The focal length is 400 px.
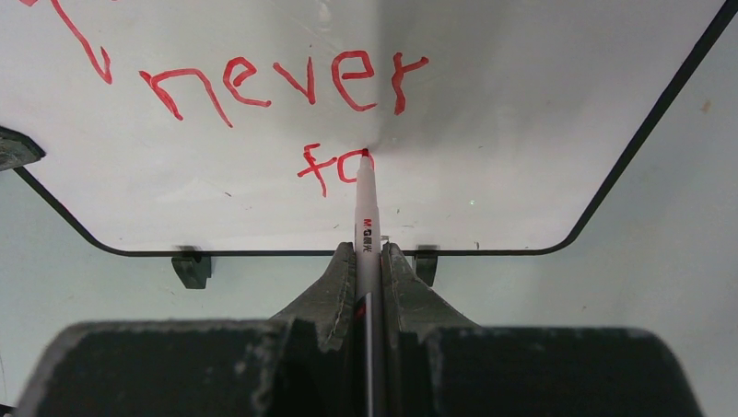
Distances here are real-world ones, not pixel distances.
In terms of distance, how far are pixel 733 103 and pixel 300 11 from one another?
299mm

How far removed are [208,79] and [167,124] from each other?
3.5 centimetres

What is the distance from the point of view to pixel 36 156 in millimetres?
185

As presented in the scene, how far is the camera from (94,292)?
282mm

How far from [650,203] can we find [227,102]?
279mm

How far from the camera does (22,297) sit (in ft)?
0.929

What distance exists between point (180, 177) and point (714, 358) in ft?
1.224

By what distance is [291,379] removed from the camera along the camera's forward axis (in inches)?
1.29

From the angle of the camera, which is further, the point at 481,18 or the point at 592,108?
the point at 592,108

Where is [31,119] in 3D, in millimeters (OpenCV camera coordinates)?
(-148, -39, 174)

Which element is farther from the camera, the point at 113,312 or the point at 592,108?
the point at 113,312

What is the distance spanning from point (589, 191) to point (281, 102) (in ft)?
0.541

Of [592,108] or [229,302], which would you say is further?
[229,302]

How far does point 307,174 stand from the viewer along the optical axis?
204 mm

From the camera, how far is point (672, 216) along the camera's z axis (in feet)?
0.890

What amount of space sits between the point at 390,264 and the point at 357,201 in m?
0.051

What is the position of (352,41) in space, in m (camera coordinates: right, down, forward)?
(-0.006, -0.062, 0.147)

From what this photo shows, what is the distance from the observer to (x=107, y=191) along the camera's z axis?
212mm

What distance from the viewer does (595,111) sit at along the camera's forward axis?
0.169m

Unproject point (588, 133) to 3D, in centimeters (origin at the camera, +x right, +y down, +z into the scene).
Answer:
(10.0, -3.4, 17.8)

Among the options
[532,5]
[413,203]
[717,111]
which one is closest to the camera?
[532,5]

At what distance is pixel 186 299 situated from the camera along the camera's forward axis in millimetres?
282

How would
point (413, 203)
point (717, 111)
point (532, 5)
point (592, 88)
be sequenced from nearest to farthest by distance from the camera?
point (532, 5), point (592, 88), point (413, 203), point (717, 111)
